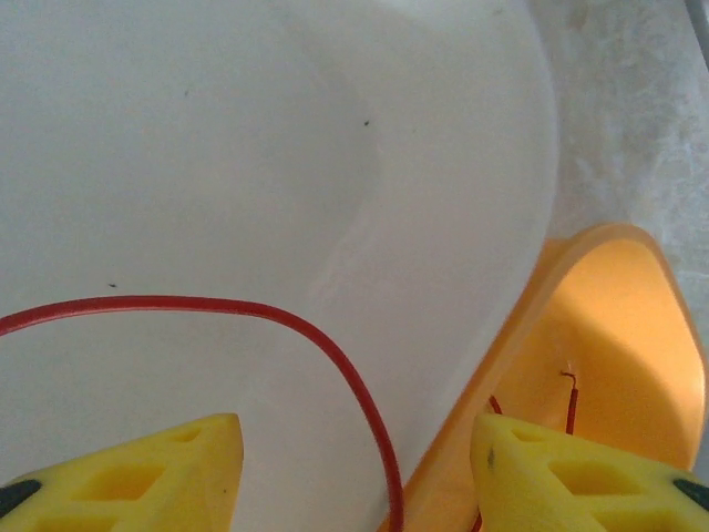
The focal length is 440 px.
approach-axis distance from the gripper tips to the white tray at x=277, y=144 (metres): 0.070
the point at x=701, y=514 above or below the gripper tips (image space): below
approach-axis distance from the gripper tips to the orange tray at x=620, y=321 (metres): 0.098
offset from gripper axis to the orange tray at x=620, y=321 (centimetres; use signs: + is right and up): (12.1, -3.4)
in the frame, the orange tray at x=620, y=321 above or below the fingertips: above
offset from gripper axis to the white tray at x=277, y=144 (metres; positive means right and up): (-0.024, 0.049)
